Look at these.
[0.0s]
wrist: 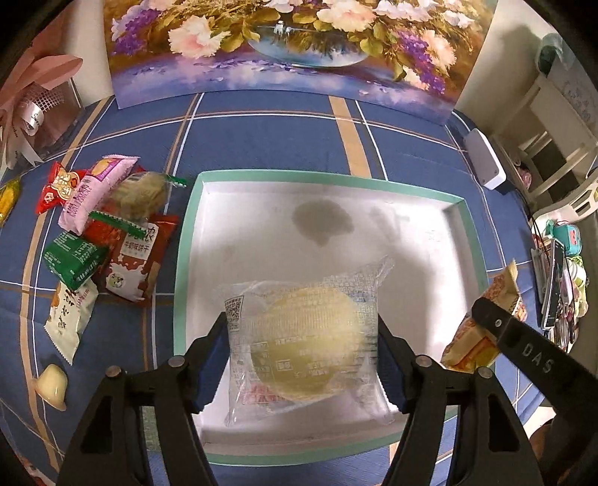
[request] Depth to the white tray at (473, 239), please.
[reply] The depth is 0.207m.
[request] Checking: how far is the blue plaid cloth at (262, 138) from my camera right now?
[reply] The blue plaid cloth at (262, 138) sits about 0.235m away.
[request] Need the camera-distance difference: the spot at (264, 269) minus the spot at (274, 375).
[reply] I'd say 0.096m.
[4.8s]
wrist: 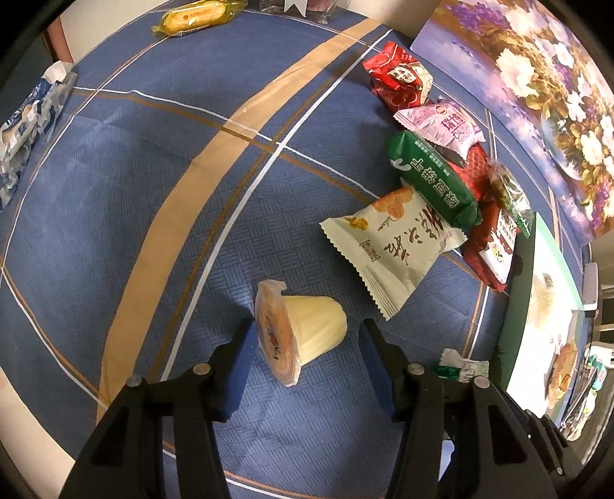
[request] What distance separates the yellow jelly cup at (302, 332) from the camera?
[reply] The camera is 0.095m from the yellow jelly cup at (302, 332).
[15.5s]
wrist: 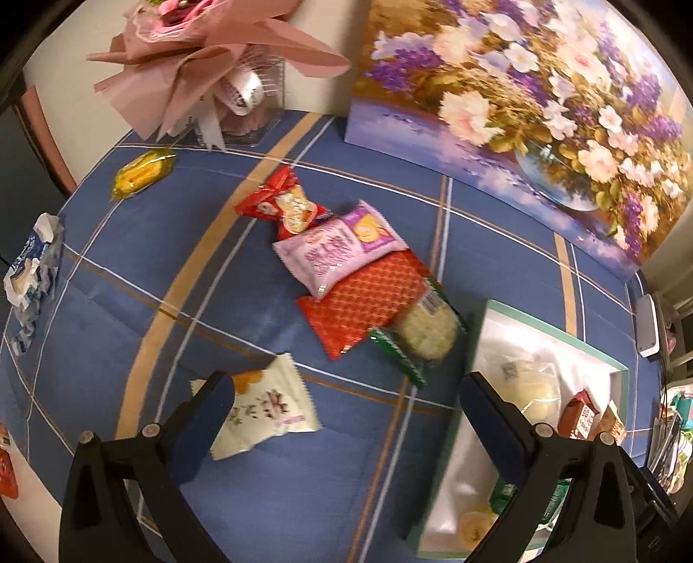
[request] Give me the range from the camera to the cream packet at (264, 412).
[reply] I'd estimate 0.174m.
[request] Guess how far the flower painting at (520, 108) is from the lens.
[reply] Roughly 0.209m from the viewpoint.
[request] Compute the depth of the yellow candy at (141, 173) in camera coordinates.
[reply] That's 0.247m.
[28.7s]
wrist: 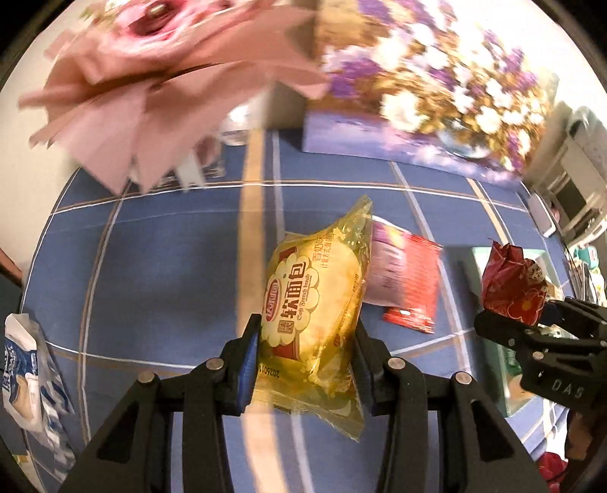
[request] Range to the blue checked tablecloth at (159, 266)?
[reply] That's 0.221m.
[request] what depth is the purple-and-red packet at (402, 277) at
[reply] The purple-and-red packet at (402, 277) sits about 0.210m away.
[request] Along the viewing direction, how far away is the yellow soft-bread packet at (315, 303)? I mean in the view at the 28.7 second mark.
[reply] The camera is 0.091m from the yellow soft-bread packet at (315, 303).
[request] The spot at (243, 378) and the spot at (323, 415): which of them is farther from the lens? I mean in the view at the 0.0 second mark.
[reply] The spot at (323, 415) is more distant.
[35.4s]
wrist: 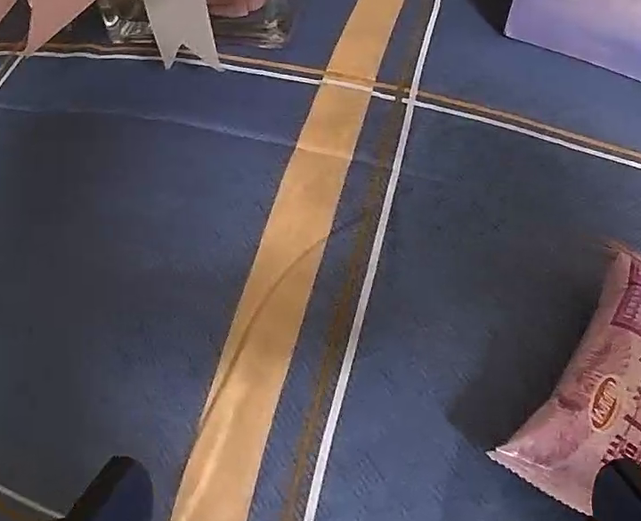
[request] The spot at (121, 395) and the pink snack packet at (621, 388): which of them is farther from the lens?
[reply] The more distant is the spot at (121, 395).
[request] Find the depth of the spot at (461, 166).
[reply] 0.239m.
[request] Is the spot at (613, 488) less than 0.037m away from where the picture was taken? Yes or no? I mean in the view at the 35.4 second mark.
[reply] no
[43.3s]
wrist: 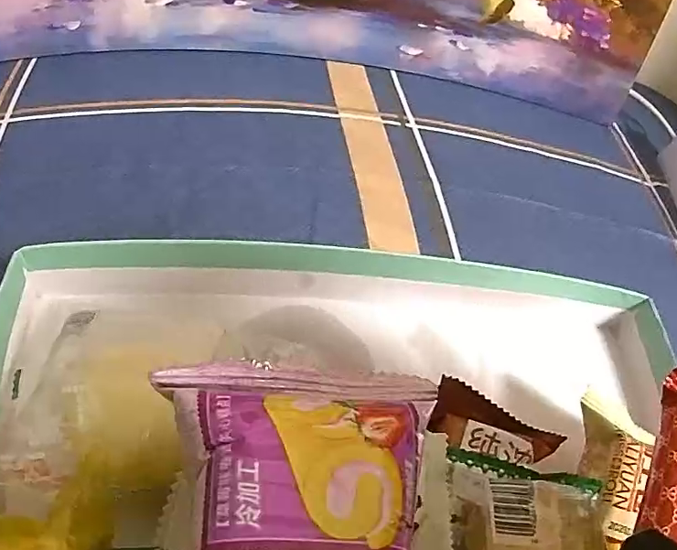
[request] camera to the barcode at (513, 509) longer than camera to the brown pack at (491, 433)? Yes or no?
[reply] no
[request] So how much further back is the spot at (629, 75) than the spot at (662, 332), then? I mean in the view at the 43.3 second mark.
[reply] Approximately 0.146m.
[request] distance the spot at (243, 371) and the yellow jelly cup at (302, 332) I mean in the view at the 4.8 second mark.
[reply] roughly 0.030m
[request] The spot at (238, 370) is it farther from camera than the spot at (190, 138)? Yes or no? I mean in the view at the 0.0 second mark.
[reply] no
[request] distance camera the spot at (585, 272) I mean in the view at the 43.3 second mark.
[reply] Approximately 0.300m.
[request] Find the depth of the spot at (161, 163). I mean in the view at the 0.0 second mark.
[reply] 0.208m from the camera.
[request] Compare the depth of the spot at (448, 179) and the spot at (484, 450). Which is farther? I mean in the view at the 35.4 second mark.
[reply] The more distant is the spot at (448, 179).
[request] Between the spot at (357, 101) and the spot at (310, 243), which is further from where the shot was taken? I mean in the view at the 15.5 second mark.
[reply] The spot at (357, 101).
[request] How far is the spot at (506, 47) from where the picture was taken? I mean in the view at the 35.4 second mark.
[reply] Maybe 0.284m.
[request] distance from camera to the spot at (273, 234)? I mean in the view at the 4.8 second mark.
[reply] It's roughly 0.131m from the lens.
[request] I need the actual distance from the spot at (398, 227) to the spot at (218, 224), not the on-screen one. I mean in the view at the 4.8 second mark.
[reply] 0.103m
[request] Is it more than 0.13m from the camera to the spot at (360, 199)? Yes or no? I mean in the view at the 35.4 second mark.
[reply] yes
